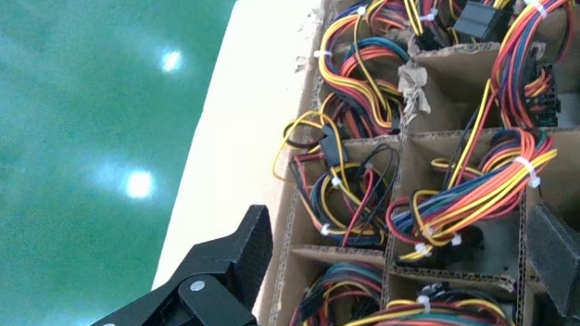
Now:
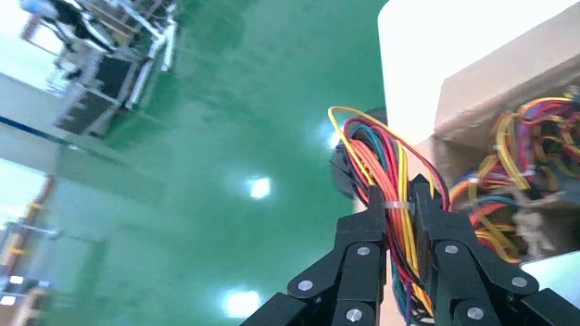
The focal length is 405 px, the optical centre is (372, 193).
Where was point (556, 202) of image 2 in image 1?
[449, 57]
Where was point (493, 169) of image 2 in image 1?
[390, 4]
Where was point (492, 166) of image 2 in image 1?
[389, 0]
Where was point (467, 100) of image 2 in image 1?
out of view
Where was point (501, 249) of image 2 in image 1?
[377, 110]
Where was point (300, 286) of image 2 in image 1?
on the gripper
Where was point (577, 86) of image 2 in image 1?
out of view
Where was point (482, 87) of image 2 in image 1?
out of view
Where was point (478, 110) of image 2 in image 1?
out of view
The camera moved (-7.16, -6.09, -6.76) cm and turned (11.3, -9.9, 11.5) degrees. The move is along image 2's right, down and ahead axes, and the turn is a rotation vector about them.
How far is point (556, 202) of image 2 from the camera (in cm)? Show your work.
In image 1: (449, 57)
Lens distortion: small
Without the rotation = (449, 57) rotated by (-11.3, 9.9, -11.5) degrees = (497, 118)
Parallax in y = 118 − 202 = -84 px
Pixels from centre = 118 − 193 = -75 px
Depth = (focal length × move down − pixels from centre × move ahead) ÷ parallax = (405 × (-6.09) − (-75) × (-6.76)) ÷ (-84) = (-2466.45 − 507) ÷ (-84) = -2973.45 ÷ (-84) = 35.4 cm
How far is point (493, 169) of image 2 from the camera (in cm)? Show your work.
In image 1: (390, 4)
Lens distortion: small
Without the rotation = (390, 4) rotated by (-11.3, 9.9, -11.5) degrees = (429, 85)
Parallax in y = 85 − 169 = -84 px
Pixels from centre = 85 − 193 = -108 px
Depth = (focal length × move down − pixels from centre × move ahead) ÷ parallax = (405 × (-6.09) − (-108) × (-6.76)) ÷ (-84) = (-2466.45 − 730.08) ÷ (-84) = -3196.53 ÷ (-84) = 38.1 cm
